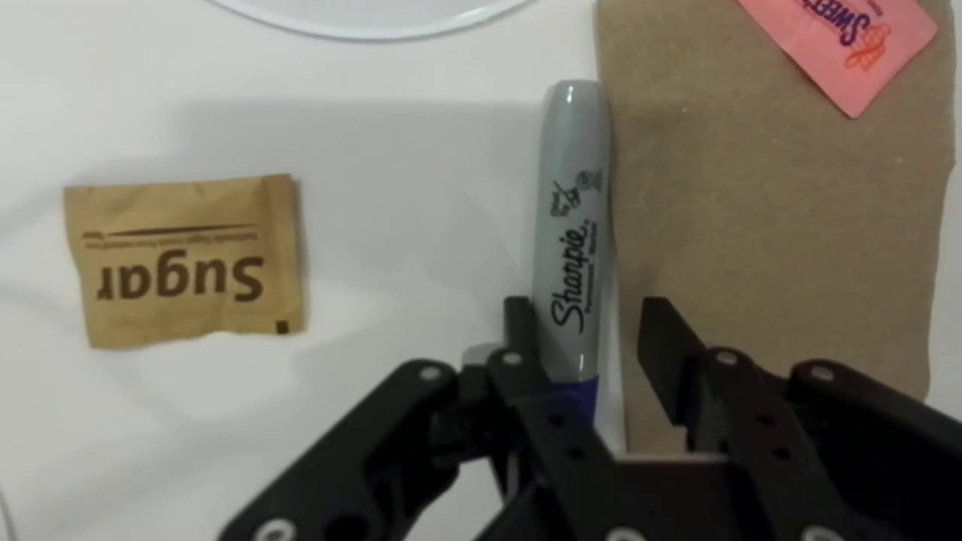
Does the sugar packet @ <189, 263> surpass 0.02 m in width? Yes
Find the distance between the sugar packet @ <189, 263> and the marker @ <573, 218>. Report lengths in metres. 0.11
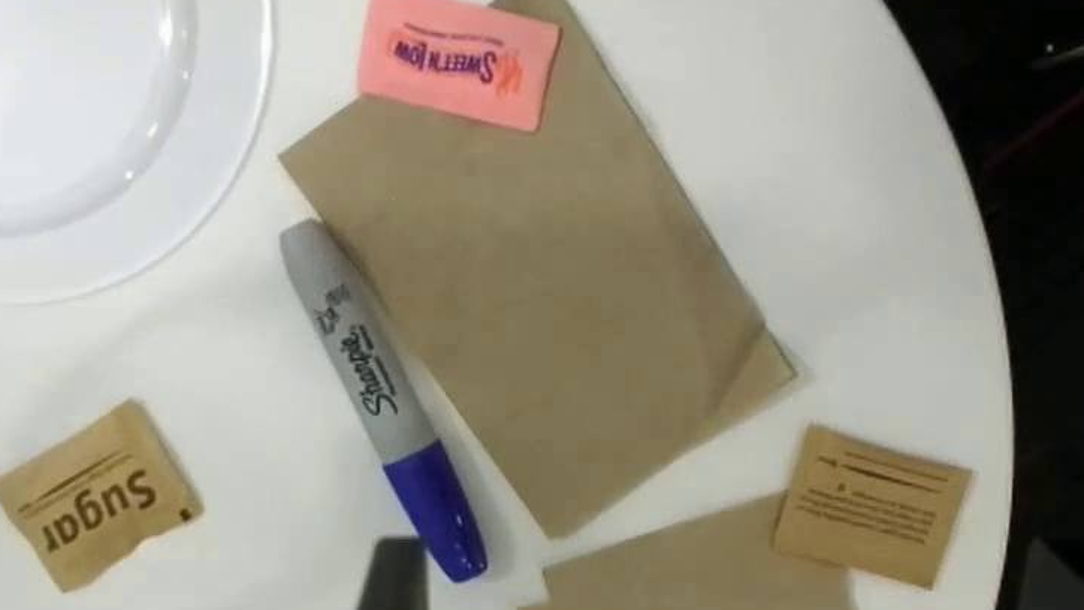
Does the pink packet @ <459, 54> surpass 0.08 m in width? No
